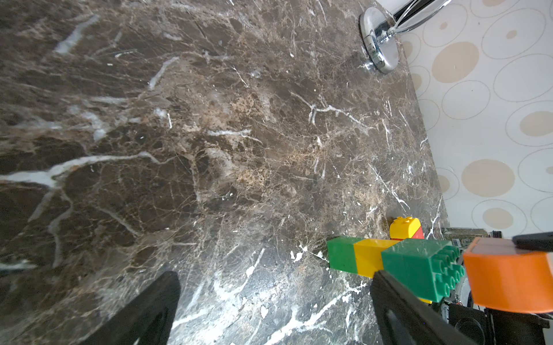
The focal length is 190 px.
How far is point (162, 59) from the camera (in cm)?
16.9
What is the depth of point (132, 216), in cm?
13.8
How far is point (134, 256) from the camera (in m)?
0.135
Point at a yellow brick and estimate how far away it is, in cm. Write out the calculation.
Pixel: (404, 226)
Opposite edges: (390, 227), (419, 227)
Apparent size = 419 - 390 = 29 px
Real size ≈ 5.0 cm
Depth = focal length · real size / apparent size = 190 · 5.0 / 29 = 32.8 cm
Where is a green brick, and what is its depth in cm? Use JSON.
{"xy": [419, 261], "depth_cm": 15.8}
